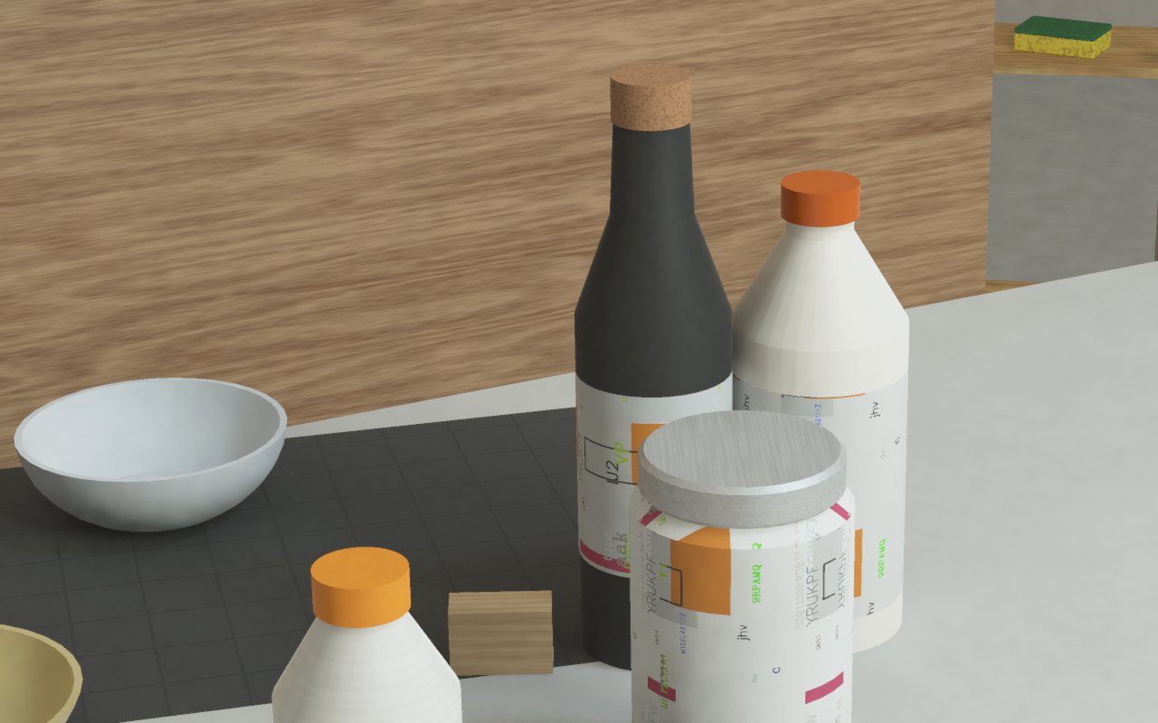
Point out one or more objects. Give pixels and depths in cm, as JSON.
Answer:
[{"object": "bowl", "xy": [152, 447], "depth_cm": 128.4}, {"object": "jar", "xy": [742, 572], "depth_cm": 93.0}]

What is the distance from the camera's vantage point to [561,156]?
1.758 m

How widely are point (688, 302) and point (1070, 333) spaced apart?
43.8 cm

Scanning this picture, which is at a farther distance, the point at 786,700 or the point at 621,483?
the point at 621,483

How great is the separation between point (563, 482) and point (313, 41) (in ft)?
1.594

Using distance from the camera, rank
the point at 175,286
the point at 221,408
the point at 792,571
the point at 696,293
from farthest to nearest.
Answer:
1. the point at 175,286
2. the point at 221,408
3. the point at 696,293
4. the point at 792,571

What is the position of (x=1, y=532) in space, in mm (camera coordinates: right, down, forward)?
(-251, 75, 1228)

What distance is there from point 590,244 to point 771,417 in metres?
0.815

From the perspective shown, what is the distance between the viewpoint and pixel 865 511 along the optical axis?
108.6 centimetres

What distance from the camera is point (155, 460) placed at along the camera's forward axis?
1.281m

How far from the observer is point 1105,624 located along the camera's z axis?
44.36 inches

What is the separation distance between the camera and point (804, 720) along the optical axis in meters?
0.956

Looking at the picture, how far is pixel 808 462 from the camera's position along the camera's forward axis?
94.3 cm

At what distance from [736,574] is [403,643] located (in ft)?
0.417

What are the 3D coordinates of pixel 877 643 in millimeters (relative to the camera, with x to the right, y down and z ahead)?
(117, 111, 1112)

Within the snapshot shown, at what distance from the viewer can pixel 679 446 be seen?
3.139 ft

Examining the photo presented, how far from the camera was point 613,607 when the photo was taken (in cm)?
109.0

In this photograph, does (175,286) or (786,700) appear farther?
(175,286)
